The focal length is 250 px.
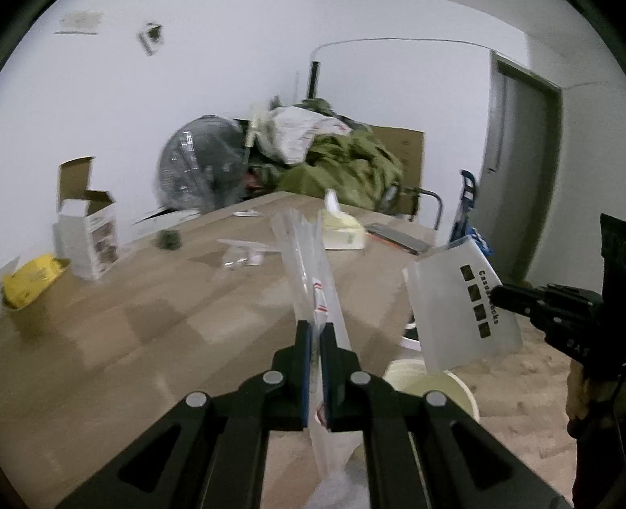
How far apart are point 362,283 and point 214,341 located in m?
0.250

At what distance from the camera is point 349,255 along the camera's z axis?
49.4 cm

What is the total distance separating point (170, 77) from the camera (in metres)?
0.603

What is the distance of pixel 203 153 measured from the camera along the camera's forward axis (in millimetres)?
762

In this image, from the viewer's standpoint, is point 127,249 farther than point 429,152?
No

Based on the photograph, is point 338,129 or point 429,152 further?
point 429,152

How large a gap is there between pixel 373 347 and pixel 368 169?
798 mm

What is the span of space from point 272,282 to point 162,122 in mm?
747

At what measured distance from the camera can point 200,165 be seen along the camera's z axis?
76.7cm

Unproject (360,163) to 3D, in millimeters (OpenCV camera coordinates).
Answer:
(190, -363, 929)

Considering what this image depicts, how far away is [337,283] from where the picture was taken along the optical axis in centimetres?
40.1

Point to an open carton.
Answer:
[89, 236]

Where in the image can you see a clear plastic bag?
(305, 256)

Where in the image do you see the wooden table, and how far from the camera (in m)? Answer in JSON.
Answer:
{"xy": [155, 333], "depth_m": 0.253}

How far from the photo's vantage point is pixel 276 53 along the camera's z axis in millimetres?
1206

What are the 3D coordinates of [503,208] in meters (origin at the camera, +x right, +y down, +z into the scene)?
(1.935, -0.492, 1.921)

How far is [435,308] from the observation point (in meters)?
0.206

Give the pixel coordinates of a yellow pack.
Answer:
(33, 278)

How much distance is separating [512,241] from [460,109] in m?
1.477

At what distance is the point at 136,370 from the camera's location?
7.74 inches

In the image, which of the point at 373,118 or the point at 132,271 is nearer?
the point at 132,271

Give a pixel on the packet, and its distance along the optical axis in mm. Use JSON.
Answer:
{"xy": [456, 313], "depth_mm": 190}
